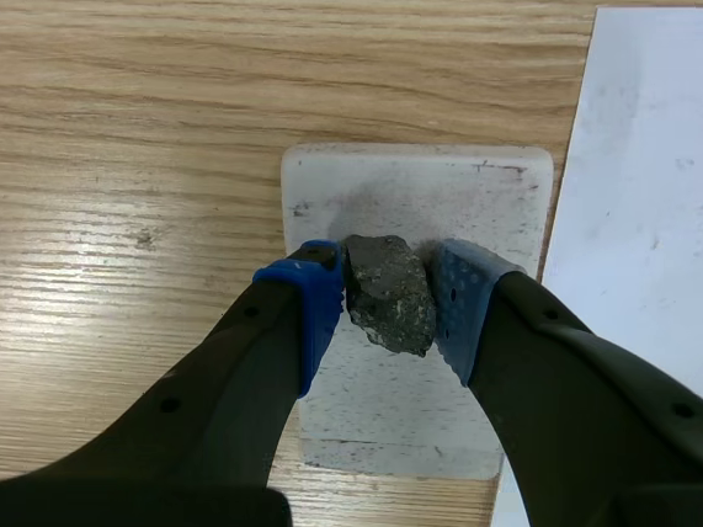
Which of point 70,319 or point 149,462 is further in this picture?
point 70,319

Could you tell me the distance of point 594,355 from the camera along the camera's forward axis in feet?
0.278

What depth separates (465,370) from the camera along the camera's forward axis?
121 mm

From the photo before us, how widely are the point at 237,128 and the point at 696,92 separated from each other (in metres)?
0.106

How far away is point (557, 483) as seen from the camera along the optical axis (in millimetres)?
93

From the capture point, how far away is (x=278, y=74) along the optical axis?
113mm

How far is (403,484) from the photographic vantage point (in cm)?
16.9

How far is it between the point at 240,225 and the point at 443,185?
0.183 feet

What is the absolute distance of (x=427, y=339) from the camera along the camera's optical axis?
4.94 inches

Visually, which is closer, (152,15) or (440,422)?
(152,15)

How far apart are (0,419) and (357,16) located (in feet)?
0.599

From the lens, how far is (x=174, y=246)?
13.5 centimetres

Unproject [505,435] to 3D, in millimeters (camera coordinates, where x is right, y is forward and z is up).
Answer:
(35, 110, -39)

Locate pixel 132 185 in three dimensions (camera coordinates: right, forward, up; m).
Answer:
(-0.059, 0.128, 0.021)

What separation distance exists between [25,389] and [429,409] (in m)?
0.138

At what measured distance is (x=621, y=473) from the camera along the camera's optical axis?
0.076 m

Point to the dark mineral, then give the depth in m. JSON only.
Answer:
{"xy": [388, 296], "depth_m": 0.120}

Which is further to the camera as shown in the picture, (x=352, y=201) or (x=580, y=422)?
(x=352, y=201)
